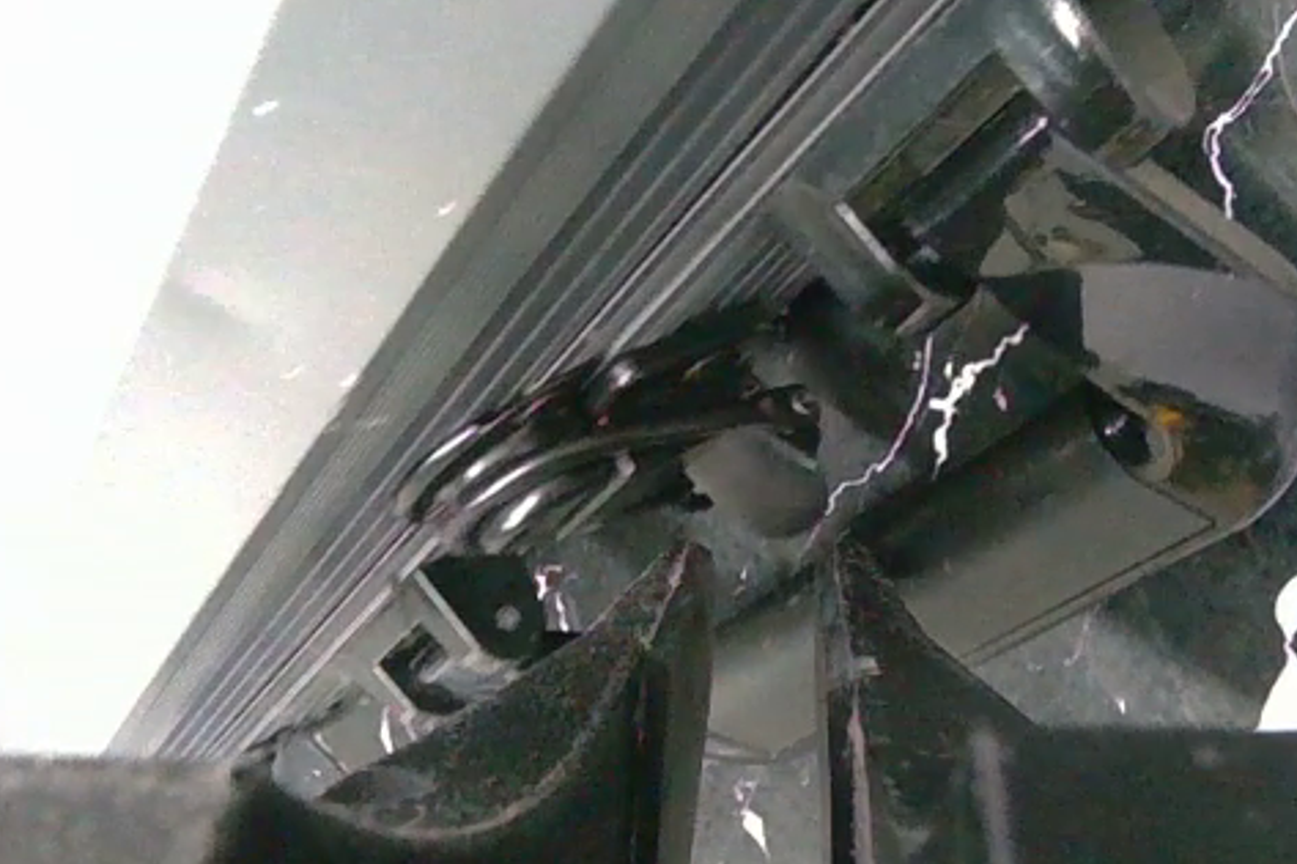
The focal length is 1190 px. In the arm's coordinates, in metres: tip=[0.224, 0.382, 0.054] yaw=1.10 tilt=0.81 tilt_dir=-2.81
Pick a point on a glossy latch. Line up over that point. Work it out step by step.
Glossy latch: at (1081, 442)
Where the gripper would land: (905, 481)
Gap right in the picture ≈ 0.037 m
Gap up in the picture ≈ 0.021 m
Picture right, in the arm's axes = (cos(yaw), sin(yaw)) = (cos(1.10), sin(1.10)) = (0.454, 0.891)
Picture up, in the arm's axes = (-sin(yaw), cos(yaw)) = (-0.891, 0.454)
Move = gap right × picture right + gap up × picture up = 0.037 × (0.454, 0.891) + 0.021 × (-0.891, 0.454) = (-0.002, 0.043) m
Goal = tip + move = (0.224, 0.382) + (-0.002, 0.043) = (0.222, 0.425) m
Length of the move = √((-0.002)² + 0.043²) = 0.043 m
Already lined up (within 0.02 m)? 0.043 ≥ 0.02, so no
